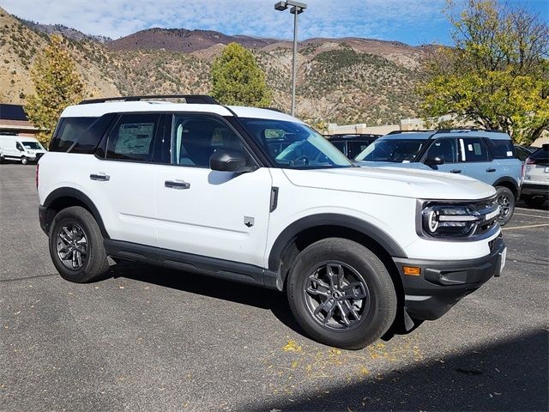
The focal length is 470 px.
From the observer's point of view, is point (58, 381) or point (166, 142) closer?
point (58, 381)

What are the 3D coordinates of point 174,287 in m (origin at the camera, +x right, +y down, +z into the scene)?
(-1.08, 0.89, 5.07)

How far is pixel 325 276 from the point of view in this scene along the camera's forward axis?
368cm

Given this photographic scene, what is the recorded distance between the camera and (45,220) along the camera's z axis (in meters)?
5.46

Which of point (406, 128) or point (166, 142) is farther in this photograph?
point (406, 128)

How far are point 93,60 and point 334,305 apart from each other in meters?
83.5

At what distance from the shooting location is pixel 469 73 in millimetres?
17500

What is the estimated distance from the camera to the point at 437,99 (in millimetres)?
17812

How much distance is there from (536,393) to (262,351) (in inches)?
72.7

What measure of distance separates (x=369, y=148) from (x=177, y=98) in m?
5.64

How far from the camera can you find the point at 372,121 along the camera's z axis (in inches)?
2245

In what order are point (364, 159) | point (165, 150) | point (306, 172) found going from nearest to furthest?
1. point (306, 172)
2. point (165, 150)
3. point (364, 159)

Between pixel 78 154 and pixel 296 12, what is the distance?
1206 centimetres

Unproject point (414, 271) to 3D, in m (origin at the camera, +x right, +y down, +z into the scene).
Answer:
(0.98, 0.46, 3.26)

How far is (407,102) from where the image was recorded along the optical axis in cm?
6100

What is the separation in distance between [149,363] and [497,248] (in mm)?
2758

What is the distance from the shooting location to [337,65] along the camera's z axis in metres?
78.1

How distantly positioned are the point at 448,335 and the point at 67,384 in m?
2.90

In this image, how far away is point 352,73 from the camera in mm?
74875

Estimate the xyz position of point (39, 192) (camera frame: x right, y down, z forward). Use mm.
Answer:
(-2737, -155, 5461)

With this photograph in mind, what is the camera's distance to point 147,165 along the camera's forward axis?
453 centimetres

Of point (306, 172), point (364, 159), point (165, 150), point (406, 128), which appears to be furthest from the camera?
point (406, 128)

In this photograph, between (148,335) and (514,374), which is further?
(148,335)
